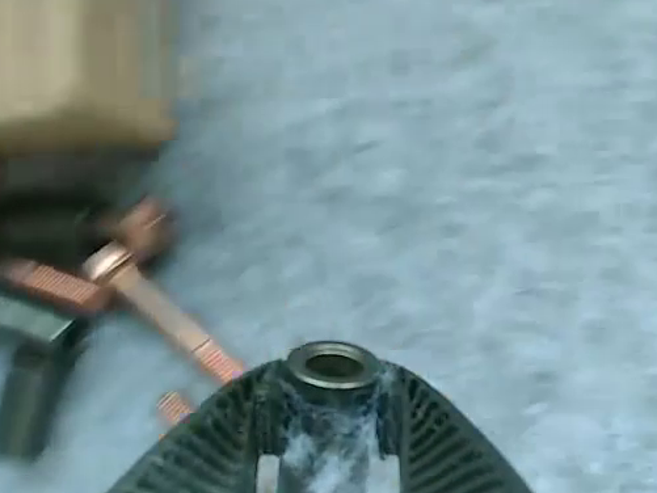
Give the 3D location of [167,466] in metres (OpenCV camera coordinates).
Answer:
(-0.025, 0.034, 0.091)

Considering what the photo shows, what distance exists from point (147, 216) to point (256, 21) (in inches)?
2.84

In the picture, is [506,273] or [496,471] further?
[506,273]

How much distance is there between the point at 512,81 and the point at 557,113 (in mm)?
17

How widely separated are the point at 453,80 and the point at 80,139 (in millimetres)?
117

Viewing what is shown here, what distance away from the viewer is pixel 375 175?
0.189 metres

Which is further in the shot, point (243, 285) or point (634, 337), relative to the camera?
point (243, 285)

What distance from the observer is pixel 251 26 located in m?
0.197

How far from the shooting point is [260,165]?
0.197m

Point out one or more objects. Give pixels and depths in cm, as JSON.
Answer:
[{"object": "held sleeve", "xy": [323, 477], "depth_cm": 11.4}]

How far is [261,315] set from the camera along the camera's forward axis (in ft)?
0.646

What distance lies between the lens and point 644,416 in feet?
0.564

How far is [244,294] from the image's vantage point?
19.8 centimetres

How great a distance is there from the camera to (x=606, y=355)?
17.4 centimetres

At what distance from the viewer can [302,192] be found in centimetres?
19.4

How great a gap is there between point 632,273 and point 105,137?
0.541ft

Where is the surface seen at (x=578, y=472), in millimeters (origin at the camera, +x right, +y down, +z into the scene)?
(77, 69, 176)

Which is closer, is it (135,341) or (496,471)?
(496,471)
